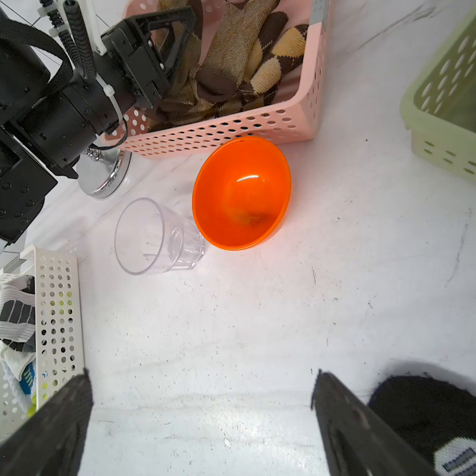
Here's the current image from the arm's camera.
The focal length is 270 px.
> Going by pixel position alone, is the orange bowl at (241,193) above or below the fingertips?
Above.
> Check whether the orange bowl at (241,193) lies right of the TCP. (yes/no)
Yes.
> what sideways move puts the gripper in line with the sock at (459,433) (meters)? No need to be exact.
Right: 0.19 m.
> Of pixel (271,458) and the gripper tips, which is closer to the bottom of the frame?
Pixel (271,458).
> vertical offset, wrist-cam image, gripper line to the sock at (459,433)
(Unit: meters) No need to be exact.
Down: 0.12 m.
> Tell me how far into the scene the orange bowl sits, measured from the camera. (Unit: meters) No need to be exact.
0.32 m.
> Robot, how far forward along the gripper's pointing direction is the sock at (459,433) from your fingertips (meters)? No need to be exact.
0.05 m.
